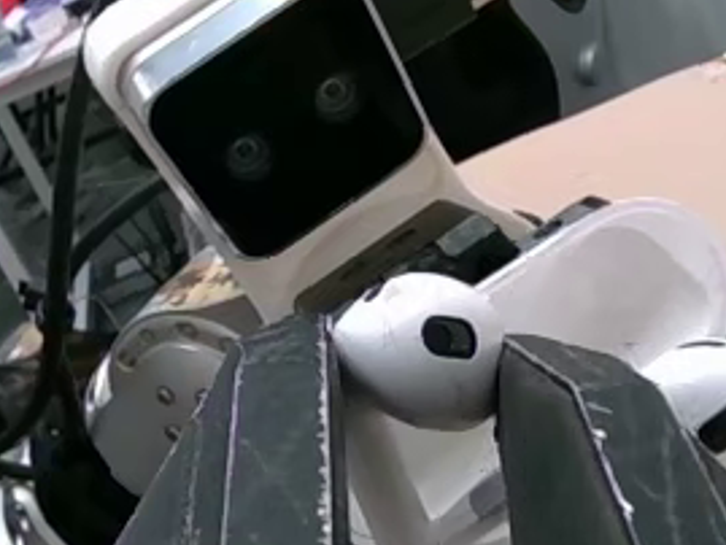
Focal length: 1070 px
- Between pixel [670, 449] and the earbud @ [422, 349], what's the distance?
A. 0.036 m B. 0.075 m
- A
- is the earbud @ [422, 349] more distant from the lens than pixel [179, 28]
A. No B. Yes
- A
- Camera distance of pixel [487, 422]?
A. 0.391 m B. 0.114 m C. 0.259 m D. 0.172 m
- B
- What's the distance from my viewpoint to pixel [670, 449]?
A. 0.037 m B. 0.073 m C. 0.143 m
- B
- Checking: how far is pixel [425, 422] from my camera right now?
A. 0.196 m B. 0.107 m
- B
